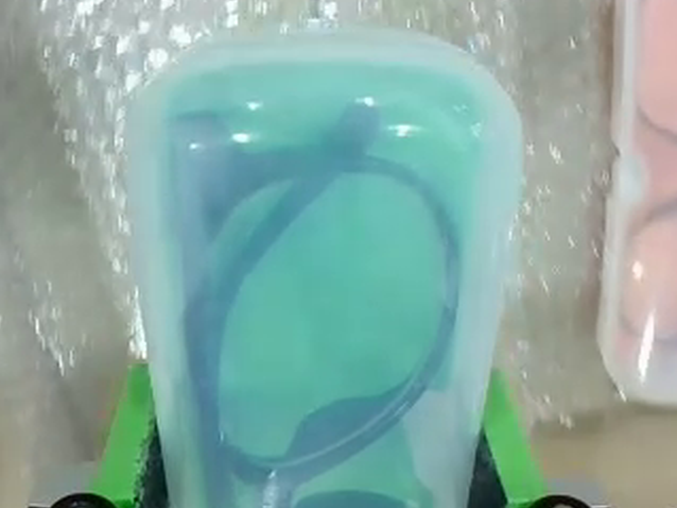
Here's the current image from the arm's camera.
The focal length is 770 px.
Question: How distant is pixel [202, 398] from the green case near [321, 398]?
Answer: 0.020 m

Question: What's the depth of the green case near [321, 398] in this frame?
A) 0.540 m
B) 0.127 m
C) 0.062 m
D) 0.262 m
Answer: B

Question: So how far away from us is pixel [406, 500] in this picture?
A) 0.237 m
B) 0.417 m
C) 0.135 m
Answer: C

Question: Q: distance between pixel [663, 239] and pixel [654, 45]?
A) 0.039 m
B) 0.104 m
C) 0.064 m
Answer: C

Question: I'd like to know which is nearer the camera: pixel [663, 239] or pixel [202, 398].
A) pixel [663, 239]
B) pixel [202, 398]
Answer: B

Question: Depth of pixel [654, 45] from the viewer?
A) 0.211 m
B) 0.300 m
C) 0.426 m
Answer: A

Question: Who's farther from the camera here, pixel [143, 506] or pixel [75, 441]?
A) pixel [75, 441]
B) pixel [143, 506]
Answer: A

